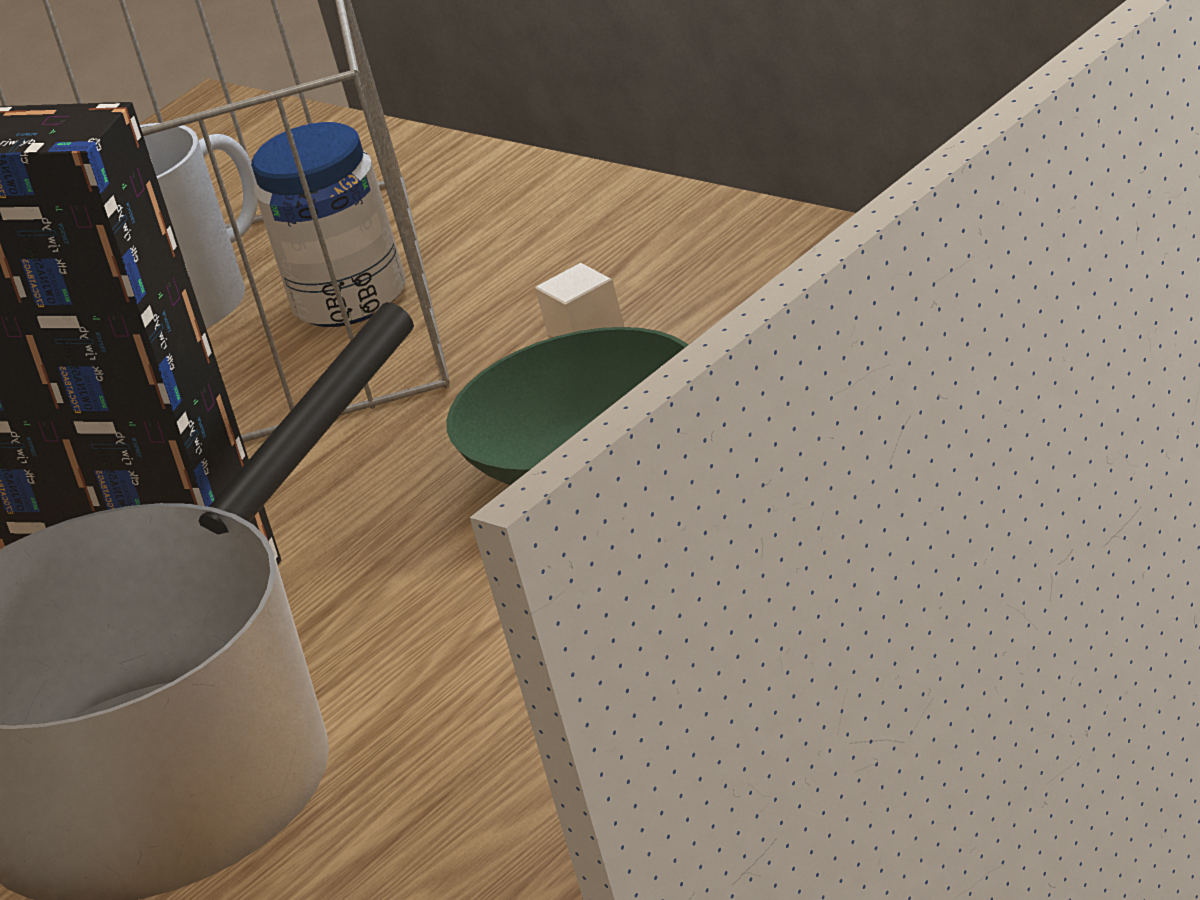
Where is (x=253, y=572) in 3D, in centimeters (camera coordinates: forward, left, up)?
(218.7, 18.3, -6.5)

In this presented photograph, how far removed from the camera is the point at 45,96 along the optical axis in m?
4.685

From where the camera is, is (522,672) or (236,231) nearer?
(522,672)

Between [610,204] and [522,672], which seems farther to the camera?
[610,204]

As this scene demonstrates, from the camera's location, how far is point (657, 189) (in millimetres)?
2635

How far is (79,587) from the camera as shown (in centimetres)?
223.0

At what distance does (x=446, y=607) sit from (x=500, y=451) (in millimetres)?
140

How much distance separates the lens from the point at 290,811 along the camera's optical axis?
83.80 inches

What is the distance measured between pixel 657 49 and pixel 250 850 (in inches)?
33.77

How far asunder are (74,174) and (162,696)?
30.1 cm

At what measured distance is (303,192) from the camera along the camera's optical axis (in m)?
2.526

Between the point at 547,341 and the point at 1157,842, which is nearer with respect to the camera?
the point at 1157,842

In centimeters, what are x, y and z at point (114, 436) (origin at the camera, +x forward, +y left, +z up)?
(227.0, 26.7, 0.7)

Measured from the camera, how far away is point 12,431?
7.536ft

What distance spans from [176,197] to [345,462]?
24.6cm

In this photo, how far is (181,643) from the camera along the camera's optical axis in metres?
2.250

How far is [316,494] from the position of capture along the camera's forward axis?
240.8 cm

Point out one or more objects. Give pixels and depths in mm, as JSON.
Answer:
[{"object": "jar", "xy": [339, 220], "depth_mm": 2536}]
